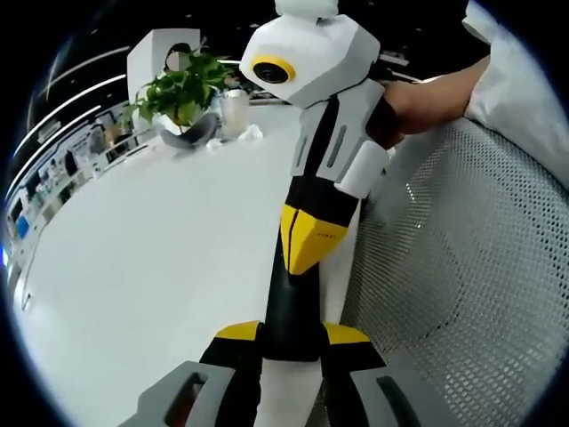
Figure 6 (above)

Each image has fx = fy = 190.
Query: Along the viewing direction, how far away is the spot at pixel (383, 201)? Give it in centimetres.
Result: roughly 19.7 centimetres
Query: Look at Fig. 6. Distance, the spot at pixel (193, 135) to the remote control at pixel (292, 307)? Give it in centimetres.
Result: roughly 56.7 centimetres
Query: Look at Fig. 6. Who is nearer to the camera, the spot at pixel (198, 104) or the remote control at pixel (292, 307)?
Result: the remote control at pixel (292, 307)
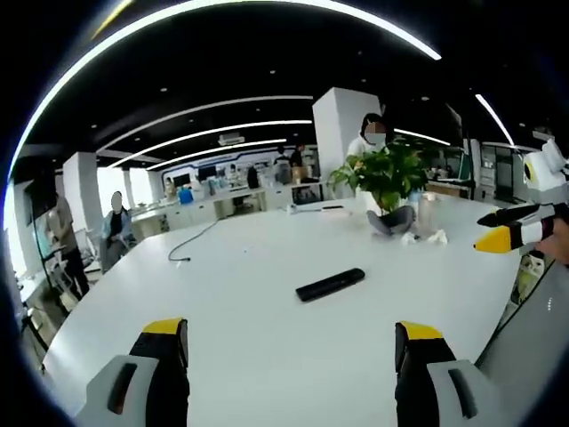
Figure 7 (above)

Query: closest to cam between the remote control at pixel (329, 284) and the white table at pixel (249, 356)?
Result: the white table
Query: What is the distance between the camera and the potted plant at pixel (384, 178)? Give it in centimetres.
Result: roughly 56.7 centimetres
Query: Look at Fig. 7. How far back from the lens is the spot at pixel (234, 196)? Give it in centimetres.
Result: roughly 257.7 centimetres
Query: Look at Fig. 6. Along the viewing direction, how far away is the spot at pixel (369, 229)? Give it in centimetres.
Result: roughly 20.1 centimetres
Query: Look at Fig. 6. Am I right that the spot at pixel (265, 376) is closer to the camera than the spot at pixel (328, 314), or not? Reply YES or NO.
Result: YES
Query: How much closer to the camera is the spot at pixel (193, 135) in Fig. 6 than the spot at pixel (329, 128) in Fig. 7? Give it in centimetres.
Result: 209.4 centimetres
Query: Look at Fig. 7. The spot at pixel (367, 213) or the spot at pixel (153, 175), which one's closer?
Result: the spot at pixel (367, 213)
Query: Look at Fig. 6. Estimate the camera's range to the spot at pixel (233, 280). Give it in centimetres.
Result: roughly 15.6 centimetres
